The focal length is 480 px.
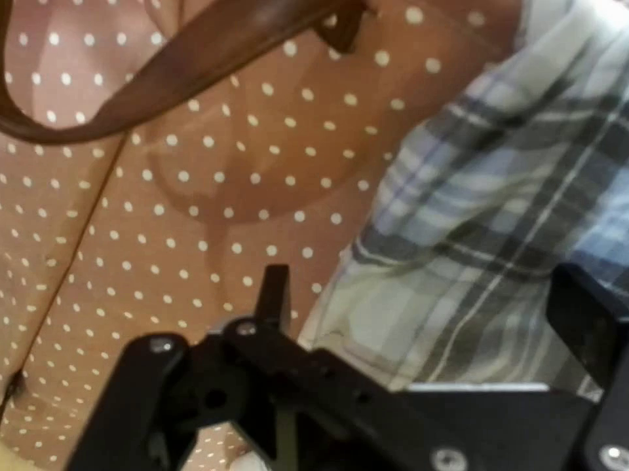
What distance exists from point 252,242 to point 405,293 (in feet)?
0.279

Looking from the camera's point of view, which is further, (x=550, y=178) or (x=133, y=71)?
(x=133, y=71)

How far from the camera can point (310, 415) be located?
0.087 metres

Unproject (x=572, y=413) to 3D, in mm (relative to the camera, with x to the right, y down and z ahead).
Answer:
(48, 33, 88)

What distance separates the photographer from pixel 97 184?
23.0cm

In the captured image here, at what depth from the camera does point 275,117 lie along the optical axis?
7.37 inches

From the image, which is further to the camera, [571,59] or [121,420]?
[571,59]

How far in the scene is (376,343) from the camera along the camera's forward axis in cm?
16.4

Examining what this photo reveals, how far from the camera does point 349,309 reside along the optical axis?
0.542 ft

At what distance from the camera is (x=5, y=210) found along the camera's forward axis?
25.5 cm

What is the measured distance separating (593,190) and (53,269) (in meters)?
0.256

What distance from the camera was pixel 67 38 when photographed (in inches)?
7.90

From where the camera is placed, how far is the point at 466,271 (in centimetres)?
15.2

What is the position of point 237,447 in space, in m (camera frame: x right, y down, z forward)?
(-0.053, 0.147, 0.335)

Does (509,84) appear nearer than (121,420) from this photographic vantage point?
No

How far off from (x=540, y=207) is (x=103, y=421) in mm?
122

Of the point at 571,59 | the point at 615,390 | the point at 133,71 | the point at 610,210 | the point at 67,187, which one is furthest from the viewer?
the point at 67,187

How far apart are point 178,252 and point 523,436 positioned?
0.182m

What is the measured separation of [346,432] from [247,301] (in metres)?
0.158

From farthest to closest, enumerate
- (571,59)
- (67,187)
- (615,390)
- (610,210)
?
(67,187)
(610,210)
(571,59)
(615,390)

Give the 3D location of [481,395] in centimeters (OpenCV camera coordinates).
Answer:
(3.3, 3.2, 9.4)

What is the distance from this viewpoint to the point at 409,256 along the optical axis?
149 mm
